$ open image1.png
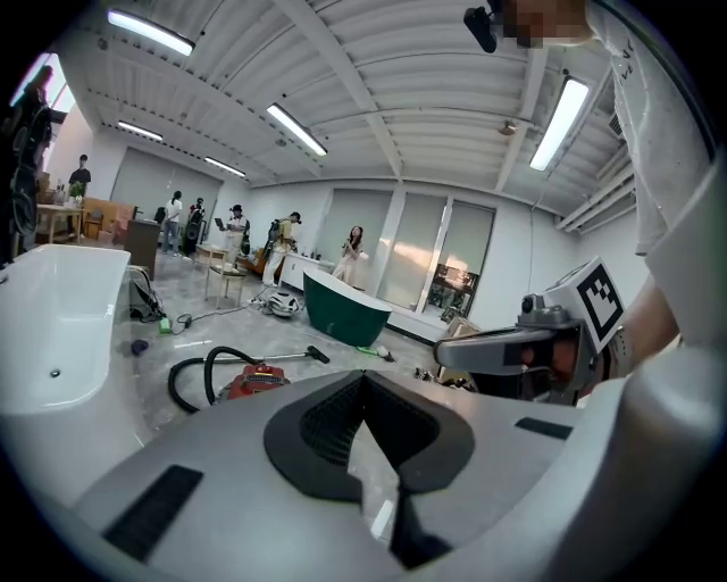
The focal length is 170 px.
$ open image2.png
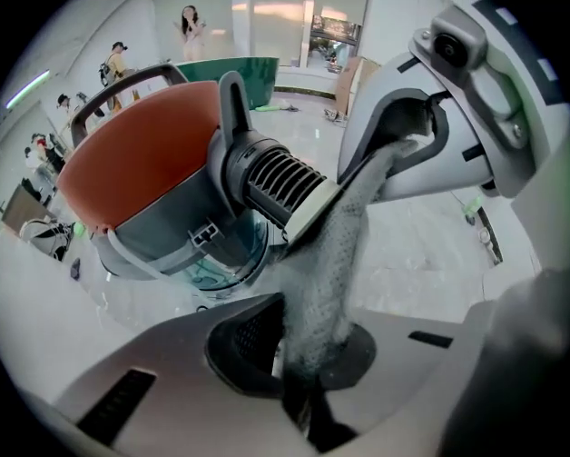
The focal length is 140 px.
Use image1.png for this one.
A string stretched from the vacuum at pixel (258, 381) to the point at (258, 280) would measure 3.60 m.
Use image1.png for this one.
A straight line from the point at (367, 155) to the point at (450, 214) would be 1.83 m long.
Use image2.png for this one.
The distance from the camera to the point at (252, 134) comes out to 0.09 m.
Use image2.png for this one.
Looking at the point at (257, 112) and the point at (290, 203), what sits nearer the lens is the point at (290, 203).
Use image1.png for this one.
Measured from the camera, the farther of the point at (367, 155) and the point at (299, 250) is the point at (299, 250).
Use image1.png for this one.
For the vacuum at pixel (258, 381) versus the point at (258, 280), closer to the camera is the vacuum at pixel (258, 381).
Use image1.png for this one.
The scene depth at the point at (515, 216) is 2.17 m.
